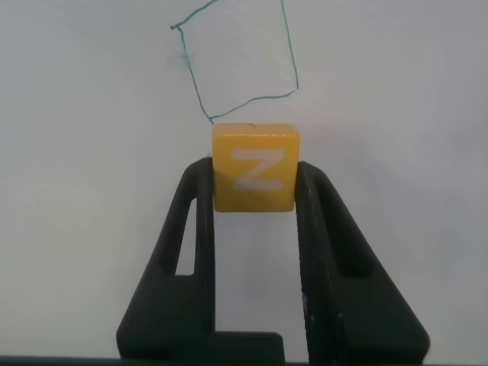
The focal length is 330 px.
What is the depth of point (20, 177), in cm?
16.8
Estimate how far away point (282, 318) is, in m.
0.21
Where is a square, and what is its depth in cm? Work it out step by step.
Pixel: (240, 60)
Edge pixels: (191, 68), (287, 34)
Apparent span = sqrt((287 - 191)**2 + (68 - 34)**2) = 102 px
True span ~ 4.7 cm
Distance = focal length * true span / apparent span = 330 * 4.7 / 102 = 15.2 cm
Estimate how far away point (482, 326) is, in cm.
21.7
